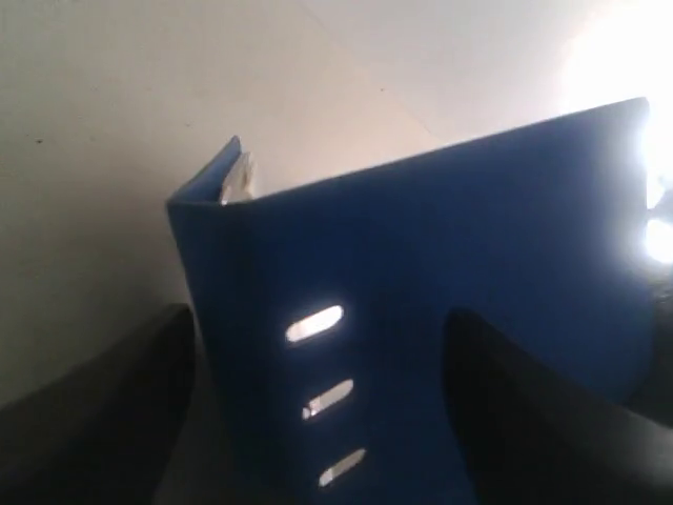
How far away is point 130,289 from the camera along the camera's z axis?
204 millimetres

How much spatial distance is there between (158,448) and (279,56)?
38.4cm

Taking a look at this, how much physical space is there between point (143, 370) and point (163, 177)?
17.3cm

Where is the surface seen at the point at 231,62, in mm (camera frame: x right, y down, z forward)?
(-69, -112, 350)

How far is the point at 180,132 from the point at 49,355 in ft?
0.453

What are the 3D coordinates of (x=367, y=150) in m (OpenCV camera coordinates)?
(0.037, -0.088, 0.581)

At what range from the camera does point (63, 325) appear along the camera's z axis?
173 mm

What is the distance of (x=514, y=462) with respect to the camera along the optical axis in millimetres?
85

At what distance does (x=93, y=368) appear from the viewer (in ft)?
0.276

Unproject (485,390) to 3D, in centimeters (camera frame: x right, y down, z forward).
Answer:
(2.8, 3.0, 9.8)

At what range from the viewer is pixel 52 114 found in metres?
0.198

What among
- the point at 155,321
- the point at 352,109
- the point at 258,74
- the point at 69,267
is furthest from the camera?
the point at 352,109

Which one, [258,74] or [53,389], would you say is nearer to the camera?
[53,389]

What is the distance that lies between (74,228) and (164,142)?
0.079 metres

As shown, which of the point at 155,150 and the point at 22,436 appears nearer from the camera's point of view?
the point at 22,436

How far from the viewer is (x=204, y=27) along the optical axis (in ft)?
1.085

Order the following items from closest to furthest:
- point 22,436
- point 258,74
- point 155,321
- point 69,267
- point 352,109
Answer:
point 22,436, point 155,321, point 69,267, point 258,74, point 352,109

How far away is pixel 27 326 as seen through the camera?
162mm

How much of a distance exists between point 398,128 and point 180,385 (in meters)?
0.687

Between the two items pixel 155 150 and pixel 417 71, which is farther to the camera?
pixel 417 71

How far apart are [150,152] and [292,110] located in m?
0.196

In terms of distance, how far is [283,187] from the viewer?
0.358 metres

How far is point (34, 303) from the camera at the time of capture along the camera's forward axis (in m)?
0.166
